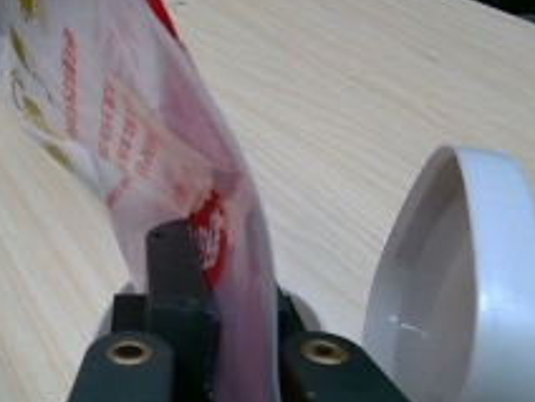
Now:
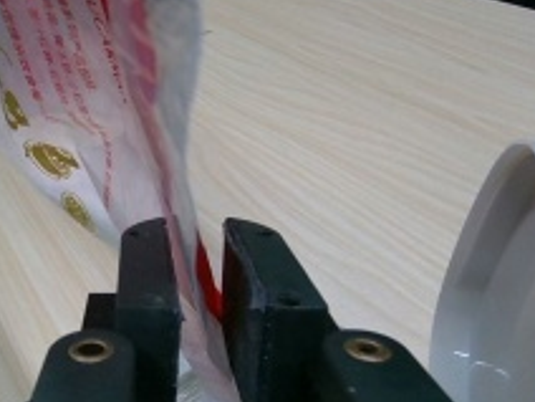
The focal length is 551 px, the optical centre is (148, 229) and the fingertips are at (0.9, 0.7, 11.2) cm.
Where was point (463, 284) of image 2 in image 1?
[396, 260]
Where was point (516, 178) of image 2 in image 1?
[440, 176]
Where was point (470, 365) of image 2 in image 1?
[397, 327]
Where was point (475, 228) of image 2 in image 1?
[408, 215]
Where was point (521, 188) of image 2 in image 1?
[444, 185]
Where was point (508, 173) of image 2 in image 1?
[435, 171]
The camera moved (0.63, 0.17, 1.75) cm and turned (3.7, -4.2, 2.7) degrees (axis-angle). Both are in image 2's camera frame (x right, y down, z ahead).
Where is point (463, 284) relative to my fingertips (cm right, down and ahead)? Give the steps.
Same point in image 1: (396, 260)
Lens distortion: small
With the camera's turn undone = (396, 260) rotated by (-3.7, 4.2, -2.7) degrees = (450, 284)
Disparity in x = 450 - 463 = -13 px
Pixels from centre = 450 - 148 = 302 px
Depth = (focal length * move right - pixels from centre * move ahead) / disparity = (551 * 0.63 - 302 * 1.75) / (-13) = (347.13 - 528.5) / (-13) = -181.37 / (-13) = 14.0 cm
Right of the camera = (x - centre x) * depth / focal length = (463 - 148) * 14.0 / 551 = 8.0 cm
Down from the camera = (y - centre y) * depth / focal length = (284 - 229) * 14.0 / 551 = 1.4 cm
From the fingertips = (right, down, depth) - fingertips = (8.0, 1.4, 14.0) - (0.9, 0.7, 11.2) = (7.1, 0.7, 2.8) cm
Between the fingers? no
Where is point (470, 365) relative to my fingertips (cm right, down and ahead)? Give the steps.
Same point in image 1: (397, 327)
Lens distortion: small, but the point shifts too little to triangulate reliably
Depth by eye ~ 13.6 cm
Right of the camera = (x - centre x) * depth / focal length = (470 - 148) * 13.6 / 551 = 7.9 cm
Down from the camera = (y - centre y) * depth / focal length = (365 - 229) * 13.6 / 551 = 3.4 cm
From the fingertips = (right, down, depth) - fingertips = (7.9, 3.4, 13.6) - (0.9, 0.7, 11.2) = (7.0, 2.7, 2.4) cm
Between the fingers? no
